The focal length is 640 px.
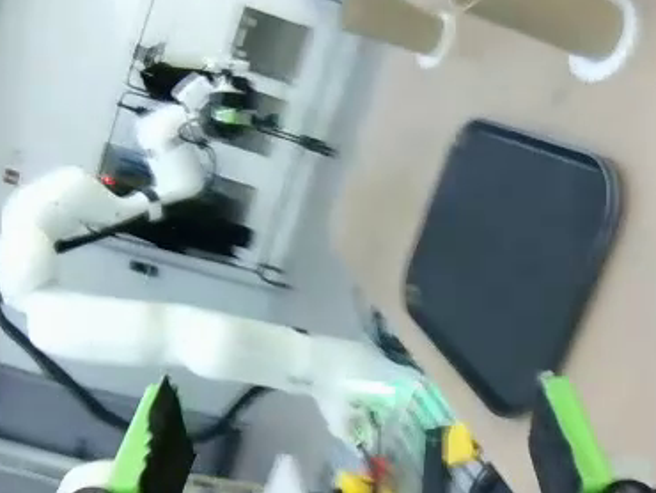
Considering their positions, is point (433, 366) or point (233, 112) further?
point (233, 112)

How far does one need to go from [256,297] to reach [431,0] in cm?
355.2

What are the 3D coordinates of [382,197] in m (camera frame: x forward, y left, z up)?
(1.036, -0.087, 0.079)

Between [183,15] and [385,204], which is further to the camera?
[183,15]

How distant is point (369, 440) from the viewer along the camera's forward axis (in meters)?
1.066

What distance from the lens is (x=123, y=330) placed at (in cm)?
98.2

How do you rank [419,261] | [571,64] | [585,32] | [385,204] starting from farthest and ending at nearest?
[385,204] → [419,261] → [571,64] → [585,32]

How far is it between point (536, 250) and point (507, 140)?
158 millimetres

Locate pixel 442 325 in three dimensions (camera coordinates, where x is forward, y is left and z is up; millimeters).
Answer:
(754, -136, -95)

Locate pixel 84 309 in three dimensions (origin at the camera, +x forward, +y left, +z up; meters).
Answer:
(0.977, 0.389, -0.103)

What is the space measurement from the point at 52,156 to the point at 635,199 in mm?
4176

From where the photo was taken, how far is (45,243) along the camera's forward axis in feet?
3.316

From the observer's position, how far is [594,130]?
568 mm

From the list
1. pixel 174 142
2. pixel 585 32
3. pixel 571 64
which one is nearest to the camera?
pixel 585 32

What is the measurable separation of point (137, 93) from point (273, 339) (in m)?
3.435

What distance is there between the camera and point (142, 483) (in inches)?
4.17

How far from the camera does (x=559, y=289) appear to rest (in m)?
0.565

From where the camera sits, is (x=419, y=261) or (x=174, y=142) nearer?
(x=419, y=261)

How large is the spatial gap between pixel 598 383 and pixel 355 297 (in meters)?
2.689

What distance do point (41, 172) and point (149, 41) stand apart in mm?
1151

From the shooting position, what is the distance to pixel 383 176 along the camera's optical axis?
104.8cm

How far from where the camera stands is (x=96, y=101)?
4032 mm

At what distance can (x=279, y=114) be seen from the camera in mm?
4261
